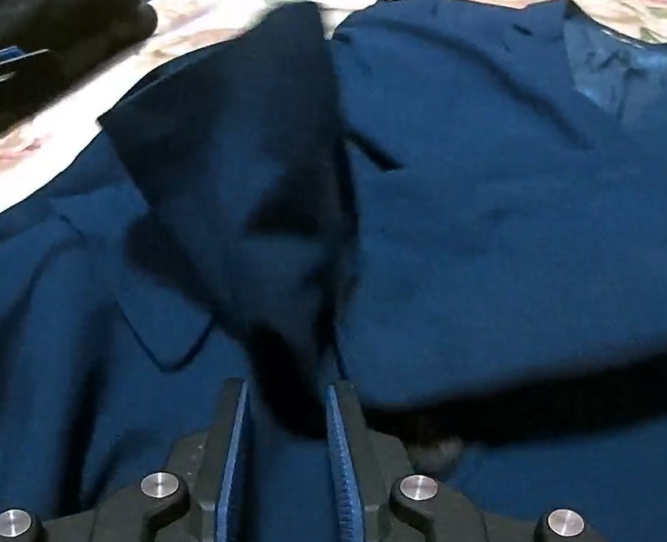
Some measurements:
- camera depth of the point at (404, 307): 6.3 inches.
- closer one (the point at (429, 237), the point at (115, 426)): The point at (115, 426).
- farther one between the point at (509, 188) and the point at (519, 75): The point at (519, 75).
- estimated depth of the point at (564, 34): 14.9 inches.
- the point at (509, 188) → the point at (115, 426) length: 7.3 inches.
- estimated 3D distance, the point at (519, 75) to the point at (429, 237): 6.7 inches.
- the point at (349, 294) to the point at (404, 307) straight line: 0.8 inches.
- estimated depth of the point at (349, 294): 6.5 inches.
